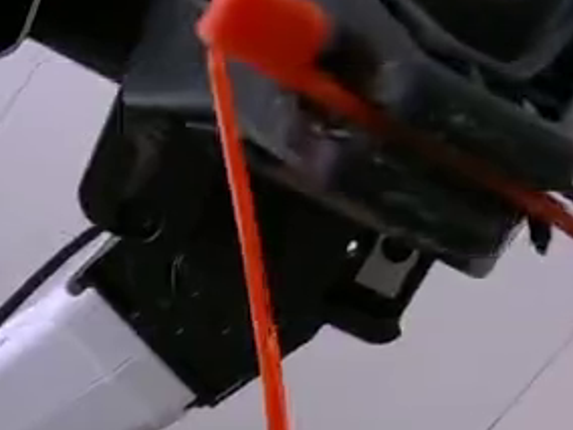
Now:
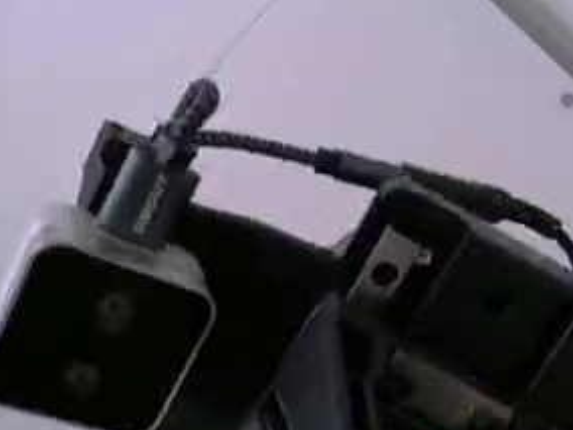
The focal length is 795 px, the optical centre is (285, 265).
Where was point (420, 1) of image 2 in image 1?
out of view
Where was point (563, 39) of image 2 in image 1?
out of view
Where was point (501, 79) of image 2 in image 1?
out of view
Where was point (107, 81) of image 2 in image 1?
out of view
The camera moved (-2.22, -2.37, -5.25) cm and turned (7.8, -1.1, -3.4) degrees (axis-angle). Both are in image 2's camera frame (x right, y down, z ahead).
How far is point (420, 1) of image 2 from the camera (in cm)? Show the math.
In image 1: out of view, so can't triangulate
Depth by eye ~ 82.0 cm
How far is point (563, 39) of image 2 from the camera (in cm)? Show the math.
In image 1: out of view, so can't triangulate
Depth by eye ~ 83.1 cm
